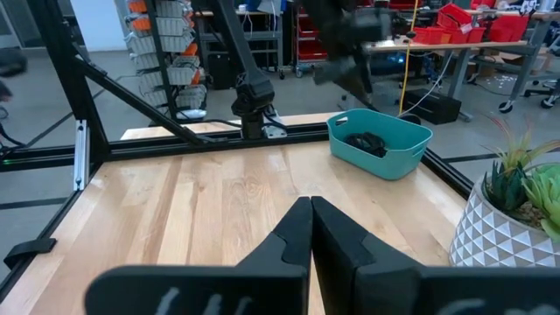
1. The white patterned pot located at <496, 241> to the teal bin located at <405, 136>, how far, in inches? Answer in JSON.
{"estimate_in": 13.9}
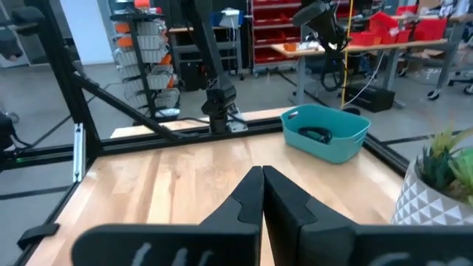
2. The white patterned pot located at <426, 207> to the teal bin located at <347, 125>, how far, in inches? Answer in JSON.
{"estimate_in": 13.7}
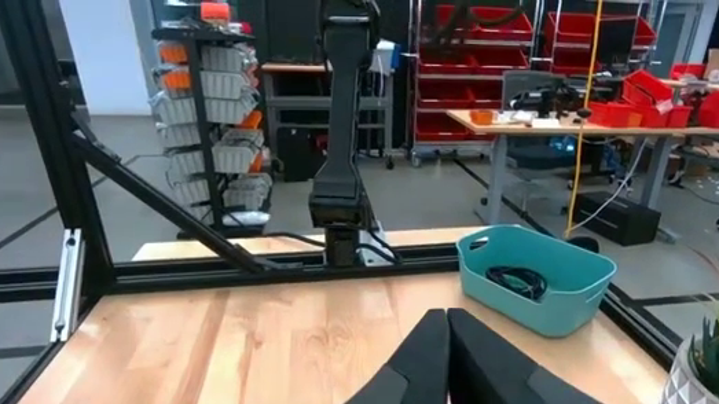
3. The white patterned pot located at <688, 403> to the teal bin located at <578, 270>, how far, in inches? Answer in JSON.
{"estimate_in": 12.9}
